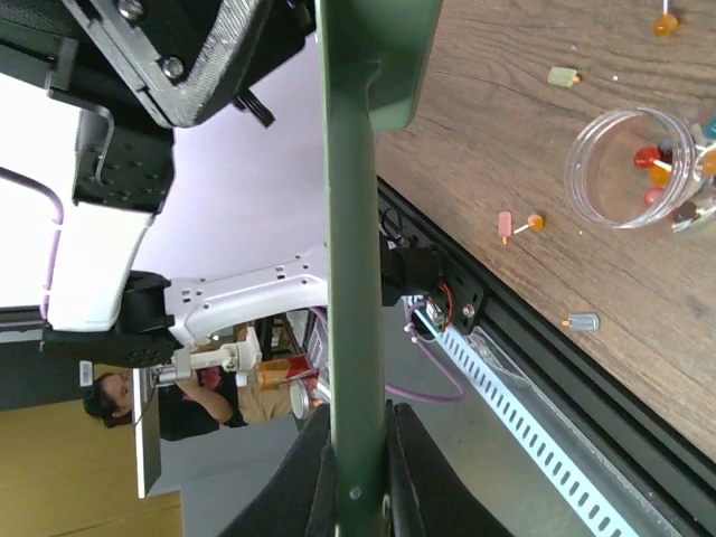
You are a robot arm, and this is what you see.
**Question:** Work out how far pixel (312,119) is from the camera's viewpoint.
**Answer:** around 72.9 centimeters

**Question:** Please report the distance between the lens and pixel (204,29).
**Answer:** around 15.6 centimeters

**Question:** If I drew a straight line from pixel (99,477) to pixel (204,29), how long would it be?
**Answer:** around 327.8 centimeters

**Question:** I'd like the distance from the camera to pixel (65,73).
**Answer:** around 23.5 centimeters

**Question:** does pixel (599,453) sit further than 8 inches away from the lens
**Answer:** yes

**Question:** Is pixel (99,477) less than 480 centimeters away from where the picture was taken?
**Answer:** yes

